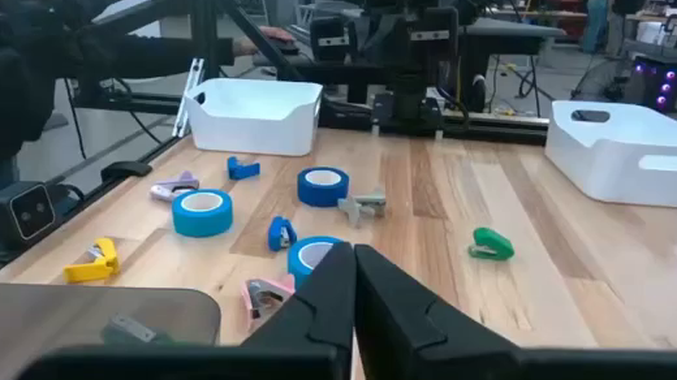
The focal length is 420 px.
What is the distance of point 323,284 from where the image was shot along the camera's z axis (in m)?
0.079

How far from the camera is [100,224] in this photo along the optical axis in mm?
432

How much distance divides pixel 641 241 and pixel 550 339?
0.218m

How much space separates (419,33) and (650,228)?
1.130 ft

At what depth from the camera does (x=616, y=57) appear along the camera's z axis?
3950mm

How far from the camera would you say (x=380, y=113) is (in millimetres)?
745

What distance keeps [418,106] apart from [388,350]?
69.5 centimetres

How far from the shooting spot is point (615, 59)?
3.919 m

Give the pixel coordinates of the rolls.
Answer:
(315,258)

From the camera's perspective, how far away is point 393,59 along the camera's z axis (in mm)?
523

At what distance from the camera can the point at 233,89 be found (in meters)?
0.712

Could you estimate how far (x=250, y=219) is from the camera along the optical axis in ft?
1.506

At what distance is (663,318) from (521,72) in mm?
4397

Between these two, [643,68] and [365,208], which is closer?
[365,208]

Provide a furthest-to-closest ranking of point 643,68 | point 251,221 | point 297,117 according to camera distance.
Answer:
point 643,68
point 297,117
point 251,221

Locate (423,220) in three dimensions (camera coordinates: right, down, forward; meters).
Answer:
(0.094, 0.034, 0.478)

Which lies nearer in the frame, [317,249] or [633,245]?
[317,249]

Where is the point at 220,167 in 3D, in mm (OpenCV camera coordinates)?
(-165, -32, 581)
